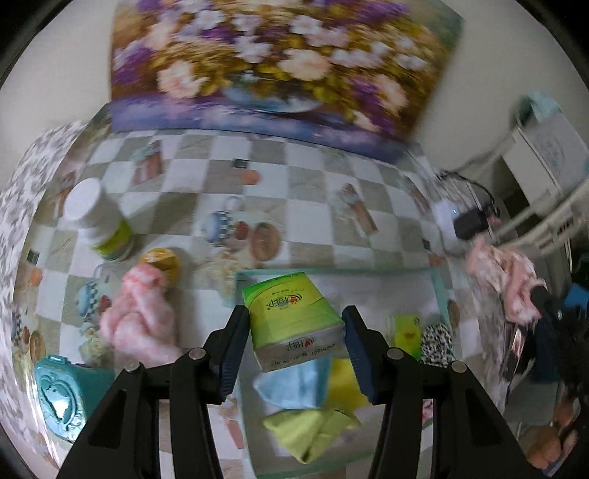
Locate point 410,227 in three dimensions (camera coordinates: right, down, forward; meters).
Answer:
(0.205, -0.046, 0.357)

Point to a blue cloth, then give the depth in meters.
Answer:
(295, 387), 0.165 meters

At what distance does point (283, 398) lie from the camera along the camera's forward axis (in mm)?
164

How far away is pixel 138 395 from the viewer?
0.05 m

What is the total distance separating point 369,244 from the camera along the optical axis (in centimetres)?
31.7

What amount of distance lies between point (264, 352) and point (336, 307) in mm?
176

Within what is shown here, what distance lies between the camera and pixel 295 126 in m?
0.35

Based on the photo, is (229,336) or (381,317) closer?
(229,336)

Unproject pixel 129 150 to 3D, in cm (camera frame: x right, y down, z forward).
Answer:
(-28.5, -17.8, 28.5)

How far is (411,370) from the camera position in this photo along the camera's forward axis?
2.62 inches

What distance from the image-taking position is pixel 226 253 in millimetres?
261

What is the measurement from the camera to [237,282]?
9.18 inches

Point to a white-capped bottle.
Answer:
(98,217)

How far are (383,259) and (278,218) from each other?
163 mm

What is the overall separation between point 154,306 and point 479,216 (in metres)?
0.50

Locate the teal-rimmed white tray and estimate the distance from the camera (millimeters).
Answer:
(440, 291), 286 millimeters

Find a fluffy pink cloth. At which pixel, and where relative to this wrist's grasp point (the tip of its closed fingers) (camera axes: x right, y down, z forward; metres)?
[142, 317], offset (-0.146, 0.027, 0.046)

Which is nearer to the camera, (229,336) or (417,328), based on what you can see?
(229,336)

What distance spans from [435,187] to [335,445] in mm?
539

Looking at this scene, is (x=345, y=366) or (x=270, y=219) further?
(x=270, y=219)

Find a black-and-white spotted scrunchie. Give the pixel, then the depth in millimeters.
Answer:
(436, 341), 239 millimeters

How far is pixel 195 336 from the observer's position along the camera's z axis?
0.21m

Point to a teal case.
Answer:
(61, 398)
